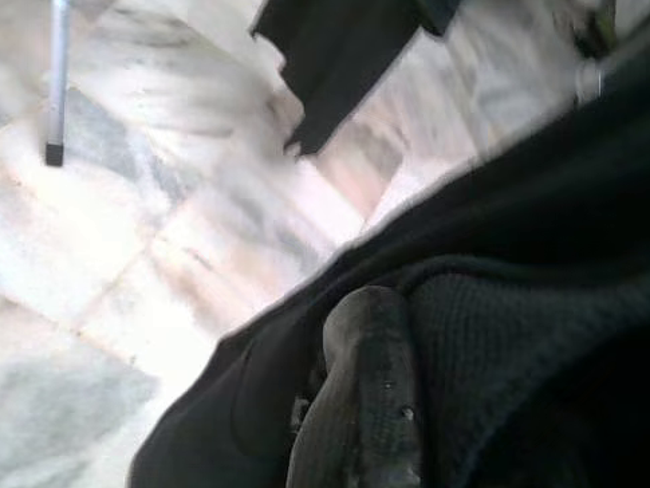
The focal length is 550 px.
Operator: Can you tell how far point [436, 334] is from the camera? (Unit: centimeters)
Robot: Roughly 6.9 centimeters from the viewpoint.
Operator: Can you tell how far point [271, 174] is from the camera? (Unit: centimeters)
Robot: Roughly 103.8 centimeters from the viewpoint.
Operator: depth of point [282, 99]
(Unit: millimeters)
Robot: 1165 millimeters or so.
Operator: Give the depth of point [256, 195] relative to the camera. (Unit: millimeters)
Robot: 996 millimeters, roughly.
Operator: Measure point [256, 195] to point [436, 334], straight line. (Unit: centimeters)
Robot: They're about 94.2 centimeters apart.
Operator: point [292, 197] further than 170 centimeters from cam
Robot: no
